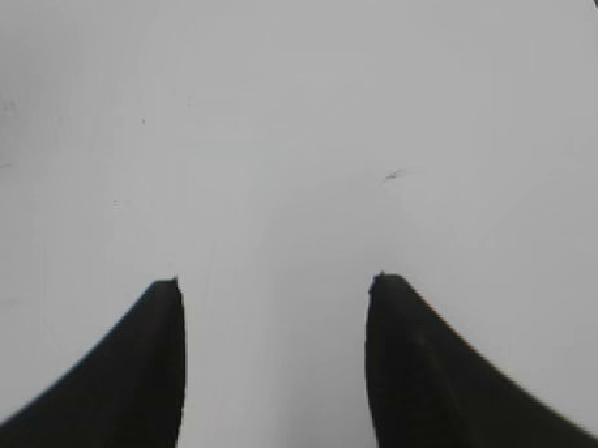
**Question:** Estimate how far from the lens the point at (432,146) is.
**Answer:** 37.9 cm

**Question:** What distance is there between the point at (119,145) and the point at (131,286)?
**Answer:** 9.7 cm

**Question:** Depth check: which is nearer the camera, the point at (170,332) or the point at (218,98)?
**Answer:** The point at (170,332)

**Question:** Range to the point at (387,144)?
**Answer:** 38.3 cm

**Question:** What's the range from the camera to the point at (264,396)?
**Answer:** 32.2 cm

